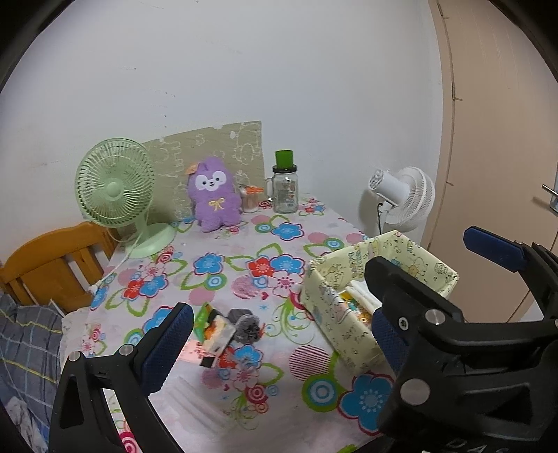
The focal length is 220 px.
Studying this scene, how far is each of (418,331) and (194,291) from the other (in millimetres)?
403

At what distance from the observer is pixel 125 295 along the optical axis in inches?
14.58

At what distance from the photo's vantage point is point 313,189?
31.76 inches

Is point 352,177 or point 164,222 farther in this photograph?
point 352,177

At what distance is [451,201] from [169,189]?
1370mm

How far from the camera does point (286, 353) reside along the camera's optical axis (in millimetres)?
277

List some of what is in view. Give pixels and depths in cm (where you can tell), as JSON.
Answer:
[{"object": "wooden chair", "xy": [52, 268]}, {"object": "flowered tablecloth", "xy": [223, 251], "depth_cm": 49.8}, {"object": "small colourful packet", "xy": [216, 335], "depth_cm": 25.6}, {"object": "small cup", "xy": [249, 200], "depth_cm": 64.5}, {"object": "green lid", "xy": [284, 159], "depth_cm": 56.7}, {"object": "green desk fan", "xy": [115, 192], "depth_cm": 34.9}]

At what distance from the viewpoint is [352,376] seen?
235mm

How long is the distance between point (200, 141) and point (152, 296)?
1.523ft

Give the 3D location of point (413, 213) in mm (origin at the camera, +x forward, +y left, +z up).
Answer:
(687, -489, 112)

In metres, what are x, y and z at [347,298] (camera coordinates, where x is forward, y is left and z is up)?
(0.310, -0.101, -0.085)

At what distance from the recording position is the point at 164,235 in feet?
1.79

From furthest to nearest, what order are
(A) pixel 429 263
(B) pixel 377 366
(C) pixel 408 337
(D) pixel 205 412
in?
(A) pixel 429 263 > (B) pixel 377 366 > (D) pixel 205 412 > (C) pixel 408 337

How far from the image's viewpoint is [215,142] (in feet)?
1.94

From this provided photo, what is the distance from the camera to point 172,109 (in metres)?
0.48

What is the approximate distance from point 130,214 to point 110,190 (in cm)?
8.4

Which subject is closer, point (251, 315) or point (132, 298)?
point (251, 315)

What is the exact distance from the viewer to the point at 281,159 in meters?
0.57
